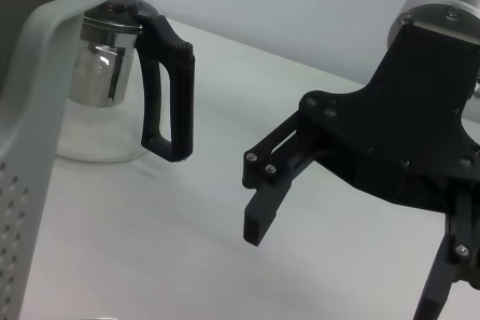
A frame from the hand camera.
Operator: Actual length of the black handle @ column 158, row 44, please.
Robot: I'd say 10.9 cm.
